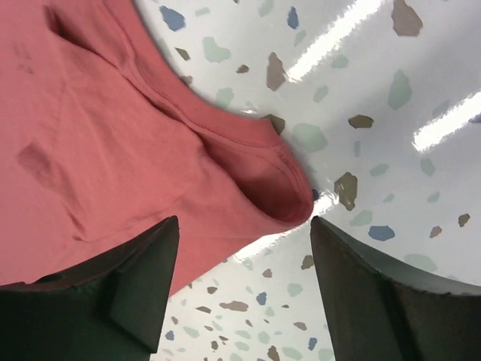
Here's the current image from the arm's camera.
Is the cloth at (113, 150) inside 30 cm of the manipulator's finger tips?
Yep.
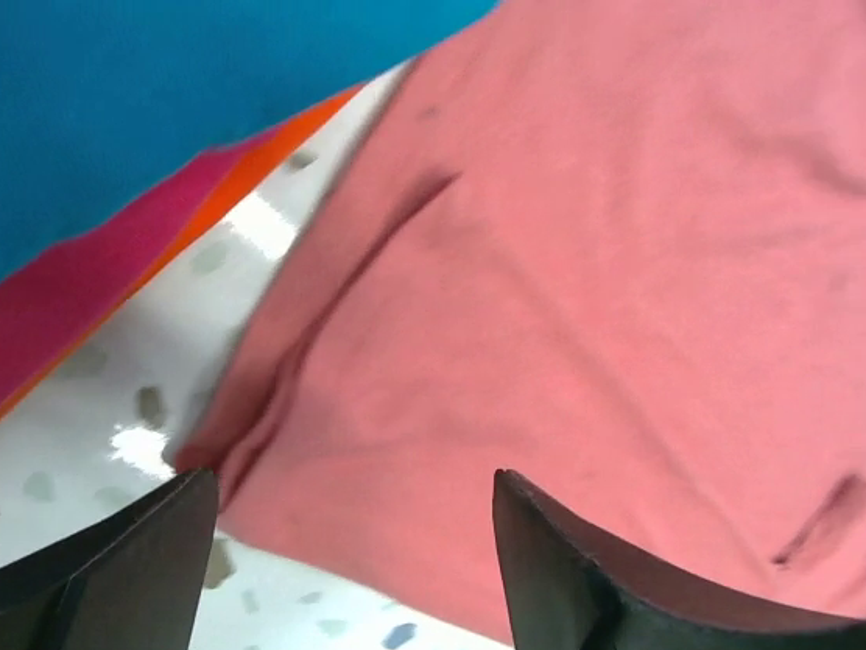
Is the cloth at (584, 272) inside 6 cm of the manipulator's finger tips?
Nope.
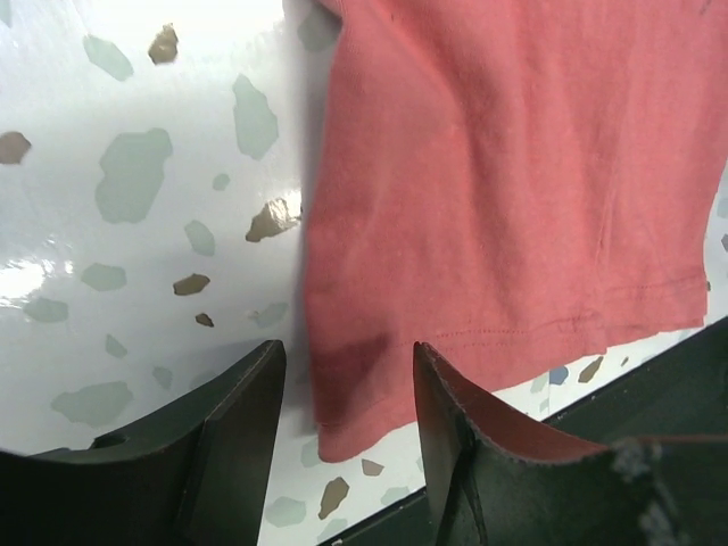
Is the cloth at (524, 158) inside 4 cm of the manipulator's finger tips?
Nope.
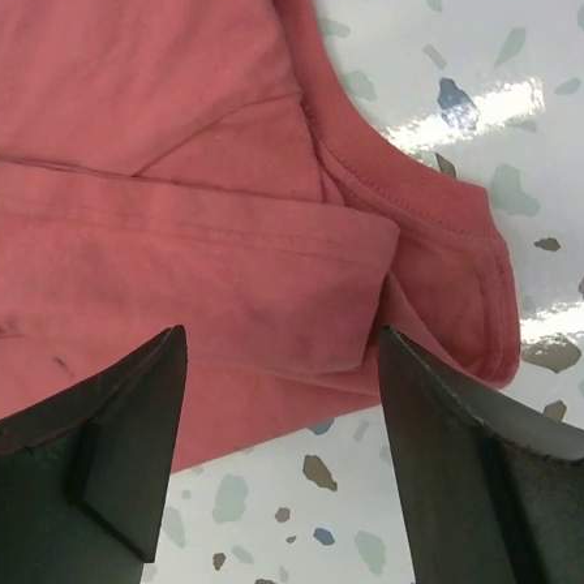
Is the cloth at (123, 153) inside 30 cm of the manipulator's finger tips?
Yep.
